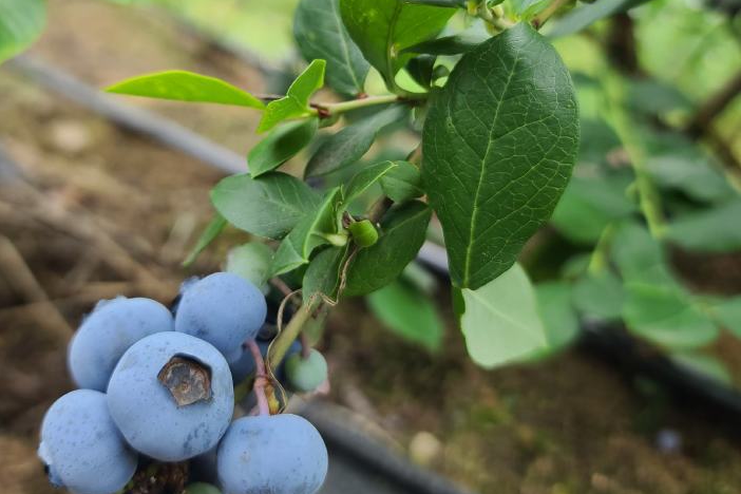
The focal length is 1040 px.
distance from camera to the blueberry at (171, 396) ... 5.0 inches.
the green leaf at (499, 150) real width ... 0.8 inches.
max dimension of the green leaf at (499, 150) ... 1.4 inches.
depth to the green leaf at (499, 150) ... 5.5 inches.
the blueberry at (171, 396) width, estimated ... 0.6 inches.
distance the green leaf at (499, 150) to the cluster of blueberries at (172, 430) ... 2.2 inches.
